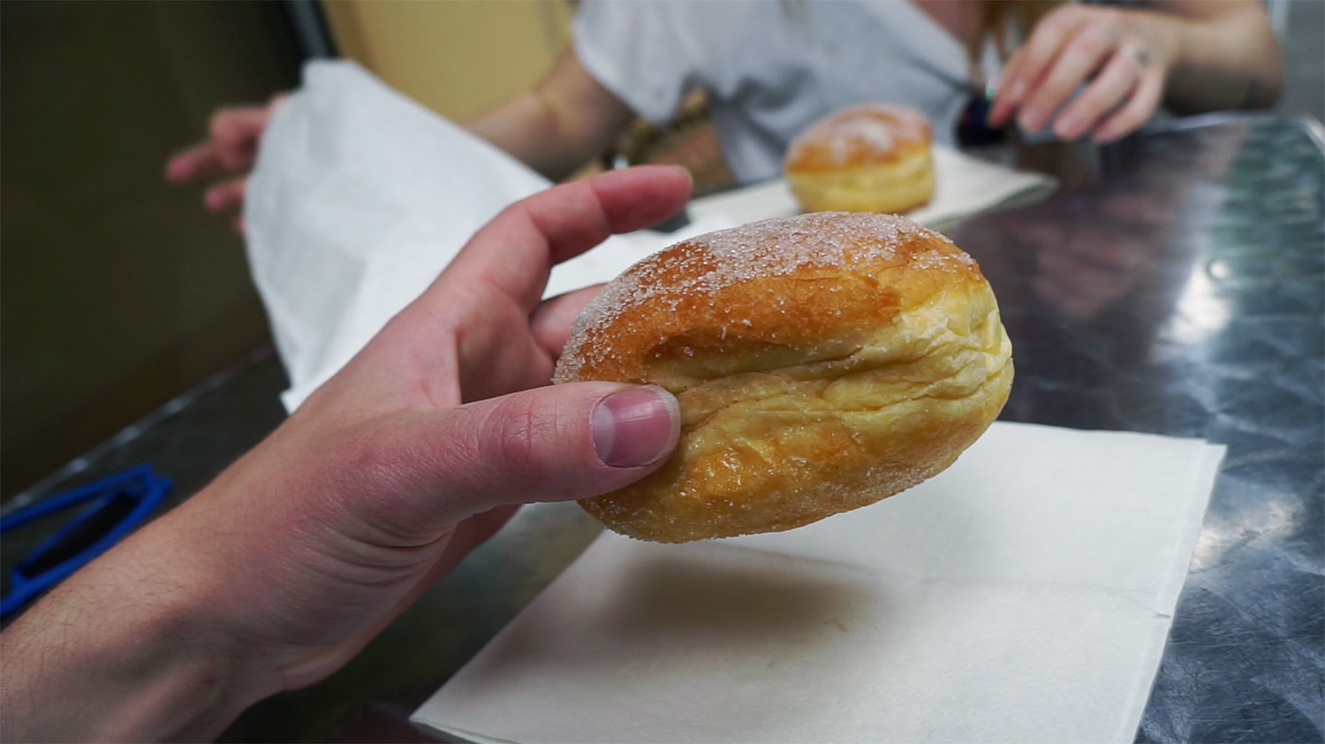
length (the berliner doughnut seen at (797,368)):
9.0 cm
